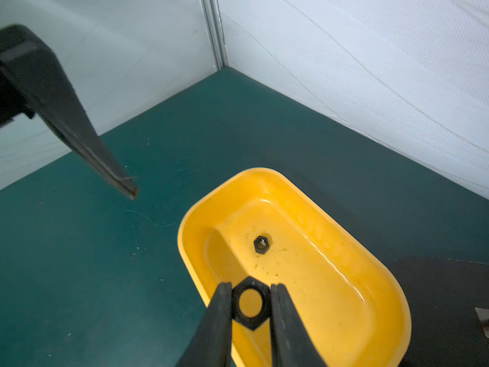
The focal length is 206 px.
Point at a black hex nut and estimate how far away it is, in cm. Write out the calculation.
Position in the image: (251, 324)
Edge pixels: (235, 318), (267, 286)
Span in pixels = sqrt((267 - 235)^2 + (318 - 286)^2) = 45 px
Physical span: about 1.7 cm
Depth = focal length * physical span / span in pixels = 206 * 1.7 / 45 = 7.8 cm
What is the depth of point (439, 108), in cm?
30.8
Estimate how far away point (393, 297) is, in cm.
20.6
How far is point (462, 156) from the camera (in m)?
0.320
